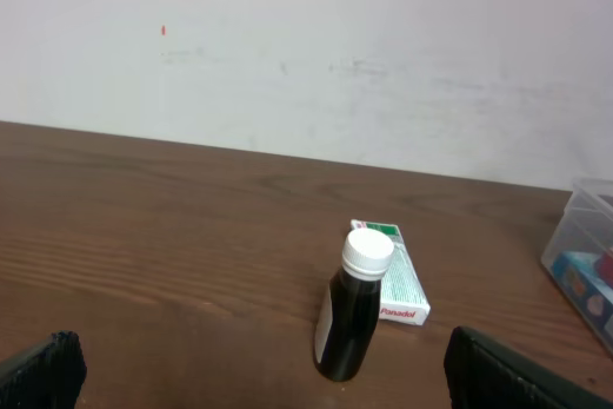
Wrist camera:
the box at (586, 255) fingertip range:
42.2 centimetres
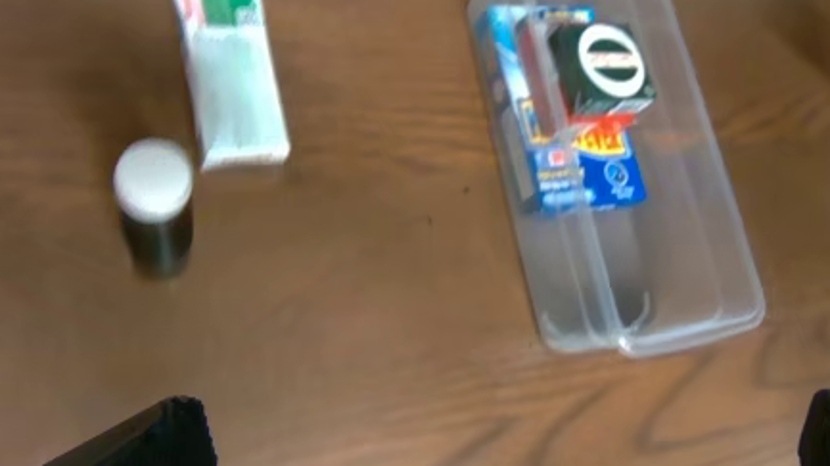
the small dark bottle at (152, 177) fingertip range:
22.9 centimetres
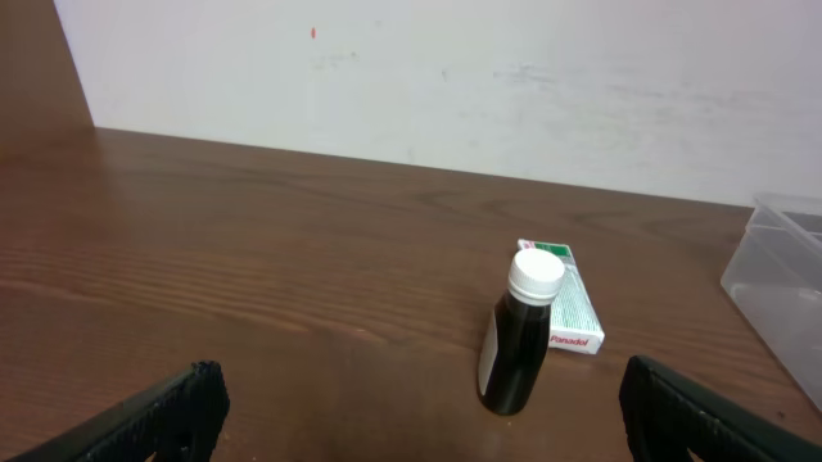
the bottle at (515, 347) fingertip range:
17.0 centimetres
